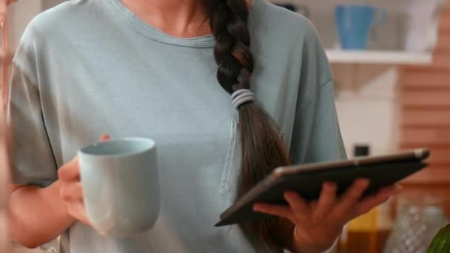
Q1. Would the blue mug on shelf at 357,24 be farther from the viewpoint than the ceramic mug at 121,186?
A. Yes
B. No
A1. A. Yes

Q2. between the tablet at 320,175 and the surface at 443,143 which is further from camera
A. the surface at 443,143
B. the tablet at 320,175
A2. A. the surface at 443,143

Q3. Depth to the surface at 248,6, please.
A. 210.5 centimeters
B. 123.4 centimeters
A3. B. 123.4 centimeters

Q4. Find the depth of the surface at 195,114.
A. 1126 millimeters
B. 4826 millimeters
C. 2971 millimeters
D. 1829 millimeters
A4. A. 1126 millimeters

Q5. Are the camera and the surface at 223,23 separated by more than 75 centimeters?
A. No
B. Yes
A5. B. Yes

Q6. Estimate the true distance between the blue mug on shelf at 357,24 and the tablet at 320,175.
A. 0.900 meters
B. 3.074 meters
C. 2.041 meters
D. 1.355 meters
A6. A. 0.900 meters

